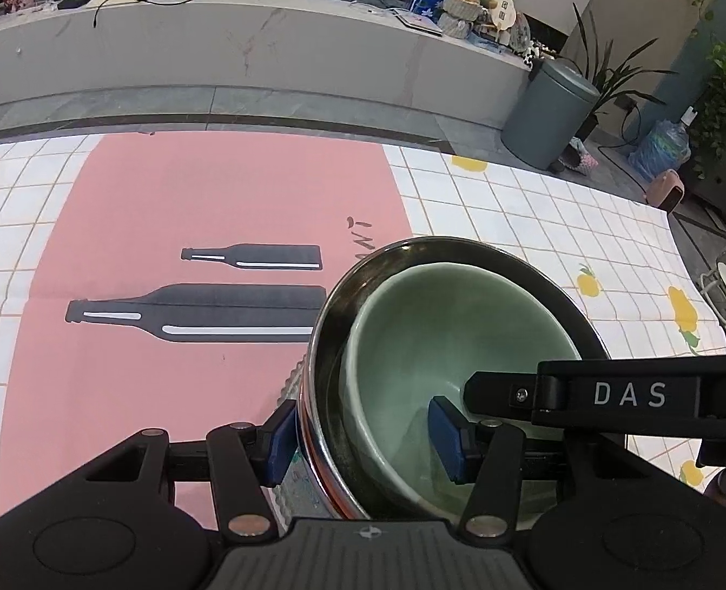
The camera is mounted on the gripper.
How far do you reckon point (601,399) is from point (124,342)? (in metres)
=> 0.244 meters
In three-dimensional space, how far apart are point (121,373) and point (349,100)? (in metres)
=> 1.345 meters
Report the depth value at point (349,100). (in metres)
=> 1.325 meters
